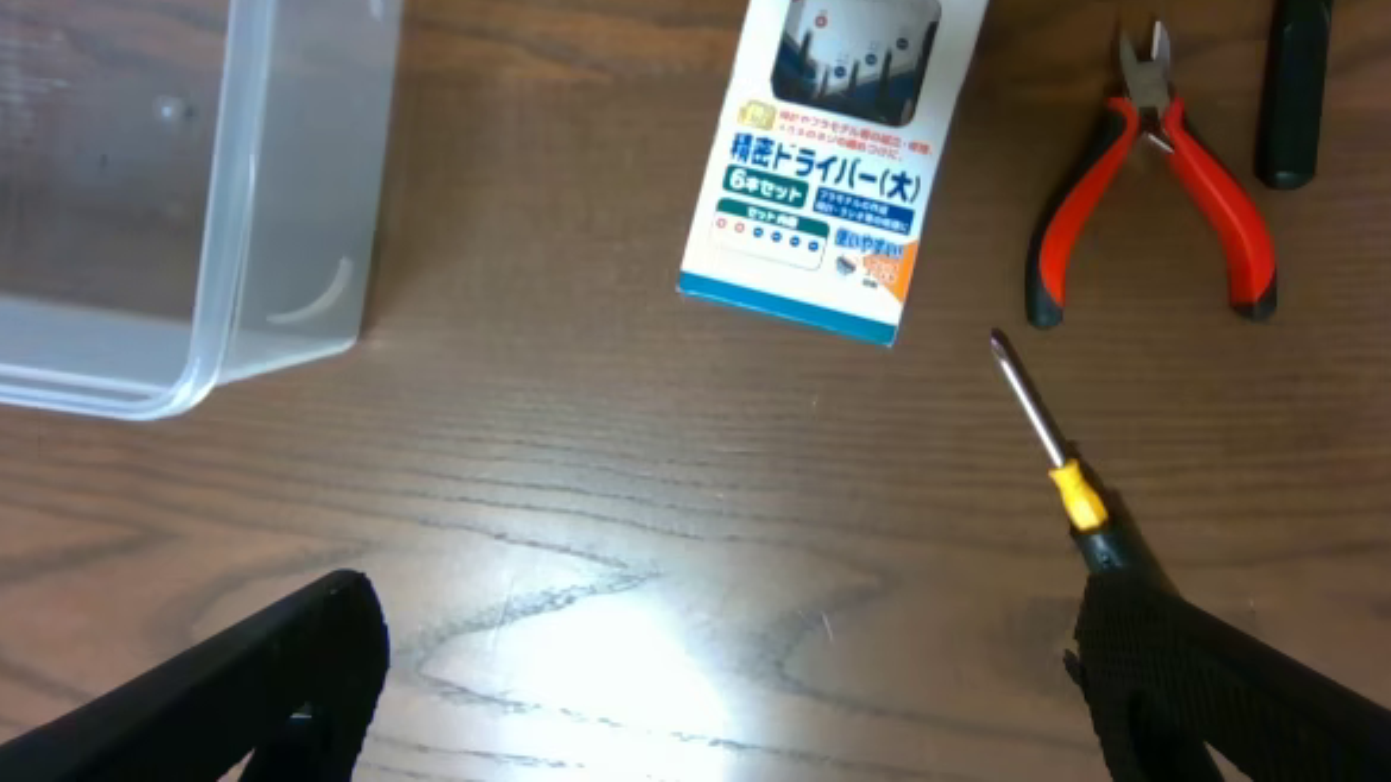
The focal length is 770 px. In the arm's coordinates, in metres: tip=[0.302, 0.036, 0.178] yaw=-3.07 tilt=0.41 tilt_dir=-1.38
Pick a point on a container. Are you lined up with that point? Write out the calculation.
Container: at (181, 46)
Where the gripper would land: (743, 435)
Error right in the image ≈ -0.213 m
Error up in the image ≈ 0.144 m
Image right, in the arm's axes = (cos(yaw), sin(yaw)) = (cos(-3.07), sin(-3.07)) = (-0.997, -0.072)
Image up, in the arm's axes = (-sin(yaw), cos(yaw)) = (0.072, -0.997)
Move = error right * image right + error up * image up = -0.213 * (-0.997, -0.072) + 0.144 * (0.072, -0.997) = (0.223, -0.128) m
New position = tip + move = (0.302, 0.036) + (0.223, -0.128) = (0.525, -0.092) m
Length of the move = sqrt(0.223^2 + (-0.128)^2) = 0.257 m
Lined up (within 0.02 m)? 0.257 >= 0.02, so no
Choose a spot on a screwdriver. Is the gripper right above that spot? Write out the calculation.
Screwdriver: at (1111, 545)
Where the gripper would land: (743, 435)
Error right in the image ≈ 0.129 m
Error up in the image ≈ -0.035 m
Image right, in the arm's axes = (cos(yaw), sin(yaw)) = (cos(-3.07), sin(-3.07)) = (-0.997, -0.072)
Image up, in the arm's axes = (-sin(yaw), cos(yaw)) = (0.072, -0.997)
Move = error right * image right + error up * image up = 0.129 * (-0.997, -0.072) + (-0.035) * (0.072, -0.997) = (-0.131, 0.026) m
New position = tip + move = (0.302, 0.036) + (-0.131, 0.026) = (0.171, 0.062) m
Length of the move = sqrt((-0.131)^2 + 0.026^2) = 0.134 m
Lined up (within 0.02 m)? 0.134 >= 0.02, so no
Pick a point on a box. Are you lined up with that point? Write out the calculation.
Box: at (869, 5)
Where the gripper would land: (743, 435)
Error right in the image ≈ 0.040 m
Error up in the image ≈ 0.146 m
Image right, in the arm's axes = (cos(yaw), sin(yaw)) = (cos(-3.07), sin(-3.07)) = (-0.997, -0.072)
Image up, in the arm's axes = (-sin(yaw), cos(yaw)) = (0.072, -0.997)
Move = error right * image right + error up * image up = 0.040 * (-0.997, -0.072) + 0.146 * (0.072, -0.997) = (-0.029, -0.148) m
New position = tip + move = (0.302, 0.036) + (-0.029, -0.148) = (0.273, -0.112) m
Length of the move = sqrt((-0.029)^2 + (-0.148)^2) = 0.151 m
Lined up (within 0.02 m)? 0.151 >= 0.02, so no
